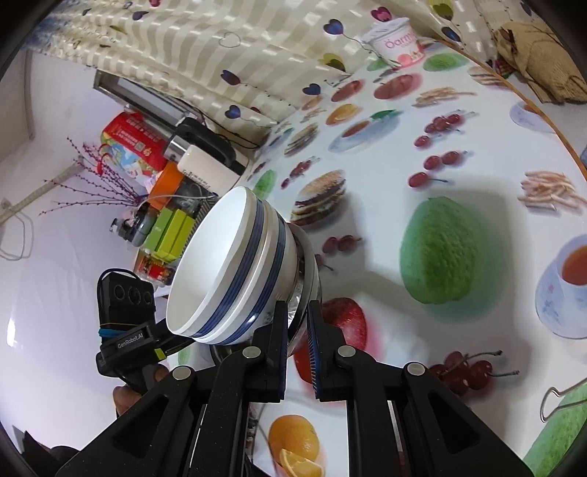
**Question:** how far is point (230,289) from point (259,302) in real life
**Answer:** 1.7 centimetres or so.

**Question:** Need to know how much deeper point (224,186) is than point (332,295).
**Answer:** Around 36.6 centimetres, I think.

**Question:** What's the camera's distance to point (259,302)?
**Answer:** Roughly 11.4 centimetres.

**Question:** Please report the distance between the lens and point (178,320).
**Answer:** It's roughly 14.4 centimetres from the lens.

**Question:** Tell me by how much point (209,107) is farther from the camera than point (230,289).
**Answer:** Depth difference is 43.0 centimetres.

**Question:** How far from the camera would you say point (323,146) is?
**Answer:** 35.0 centimetres.

